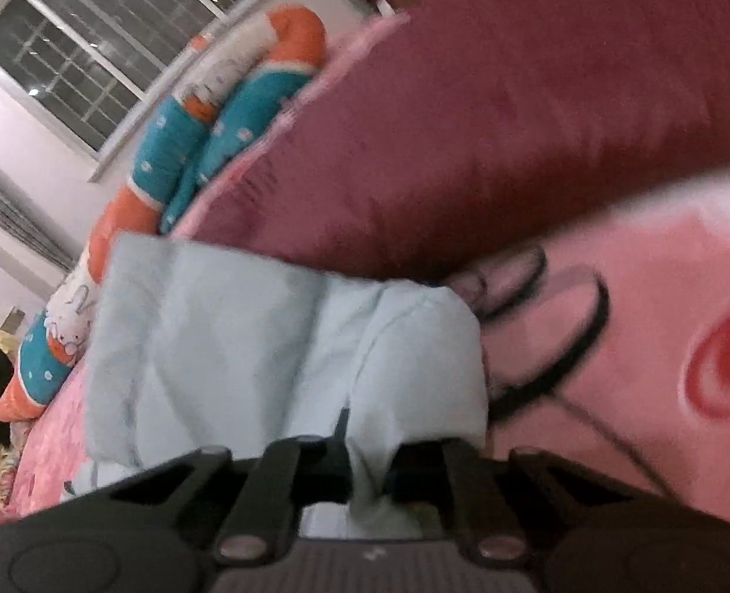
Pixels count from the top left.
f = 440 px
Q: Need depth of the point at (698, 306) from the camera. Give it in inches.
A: 4.1 in
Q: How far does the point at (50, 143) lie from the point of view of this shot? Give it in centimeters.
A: 189.1 cm
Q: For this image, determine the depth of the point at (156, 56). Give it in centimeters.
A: 197.2 cm
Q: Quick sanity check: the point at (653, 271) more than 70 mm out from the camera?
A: Yes
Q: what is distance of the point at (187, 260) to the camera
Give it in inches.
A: 9.5 in
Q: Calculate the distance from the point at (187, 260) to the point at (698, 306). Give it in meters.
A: 0.247 m
